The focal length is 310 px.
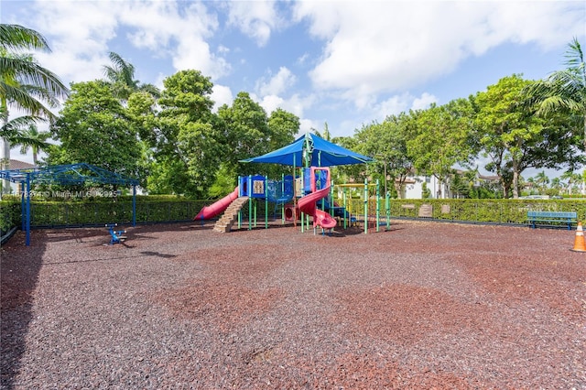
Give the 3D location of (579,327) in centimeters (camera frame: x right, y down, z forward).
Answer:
(347, 160, 375)

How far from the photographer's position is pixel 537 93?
1673cm

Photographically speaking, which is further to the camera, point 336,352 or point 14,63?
point 14,63

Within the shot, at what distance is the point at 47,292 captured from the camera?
520 centimetres

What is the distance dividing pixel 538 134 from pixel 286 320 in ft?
81.1

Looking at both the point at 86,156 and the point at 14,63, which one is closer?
the point at 14,63

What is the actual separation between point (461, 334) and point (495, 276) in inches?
124

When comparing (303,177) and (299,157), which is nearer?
(303,177)

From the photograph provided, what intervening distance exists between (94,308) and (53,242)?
27.6ft

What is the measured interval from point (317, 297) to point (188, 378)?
2481 millimetres

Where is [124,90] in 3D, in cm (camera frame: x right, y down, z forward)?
(-1479, -918, 2706)

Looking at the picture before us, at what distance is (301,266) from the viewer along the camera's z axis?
6980mm

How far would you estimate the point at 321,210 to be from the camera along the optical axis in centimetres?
1380

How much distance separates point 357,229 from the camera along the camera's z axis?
14.5 meters

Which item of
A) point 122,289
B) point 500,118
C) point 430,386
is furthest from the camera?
point 500,118

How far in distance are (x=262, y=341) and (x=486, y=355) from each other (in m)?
2.32

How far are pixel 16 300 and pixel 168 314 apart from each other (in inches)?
105

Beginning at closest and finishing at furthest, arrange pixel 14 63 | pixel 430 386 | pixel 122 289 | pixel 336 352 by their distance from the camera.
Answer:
1. pixel 430 386
2. pixel 336 352
3. pixel 122 289
4. pixel 14 63

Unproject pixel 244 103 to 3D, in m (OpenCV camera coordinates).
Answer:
(-3.40, -6.44, 21.86)

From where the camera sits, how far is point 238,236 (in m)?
12.4

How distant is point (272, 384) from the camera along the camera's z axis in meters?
2.67

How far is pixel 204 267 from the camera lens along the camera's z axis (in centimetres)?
695

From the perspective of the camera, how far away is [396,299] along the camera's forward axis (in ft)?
15.6
